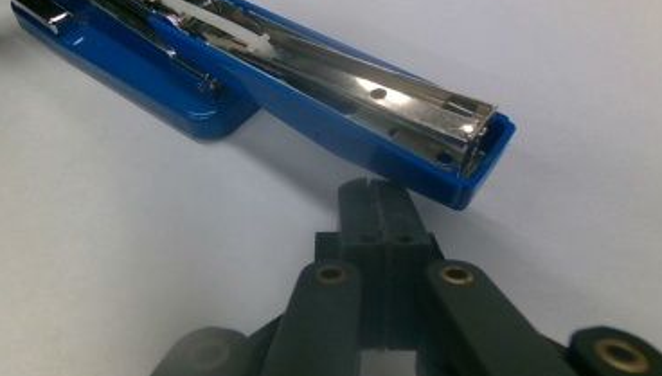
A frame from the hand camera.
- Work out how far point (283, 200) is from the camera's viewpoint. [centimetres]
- 12.3 centimetres
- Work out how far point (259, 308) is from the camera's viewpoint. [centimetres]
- 10.6 centimetres
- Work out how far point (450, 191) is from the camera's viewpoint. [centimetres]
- 8.7 centimetres
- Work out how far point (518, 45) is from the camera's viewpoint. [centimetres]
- 15.9 centimetres
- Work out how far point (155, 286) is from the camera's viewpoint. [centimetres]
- 11.0 centimetres
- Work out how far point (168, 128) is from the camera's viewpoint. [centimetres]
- 14.1 centimetres
